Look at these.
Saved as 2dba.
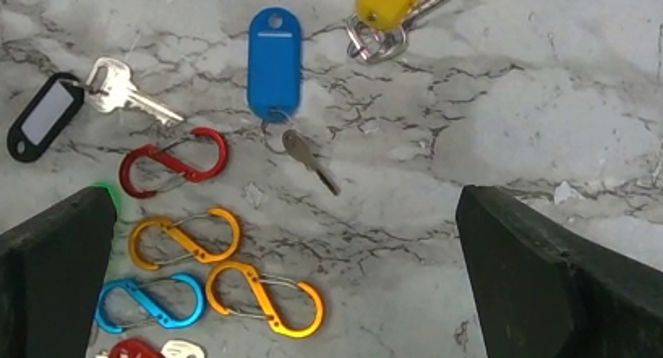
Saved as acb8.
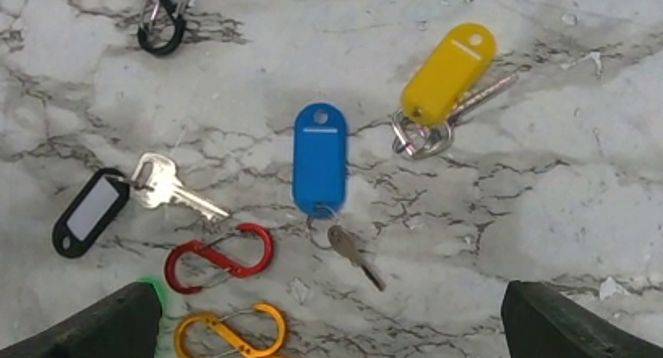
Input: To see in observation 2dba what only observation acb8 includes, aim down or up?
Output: Up.
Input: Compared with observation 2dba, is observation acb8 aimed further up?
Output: Yes.
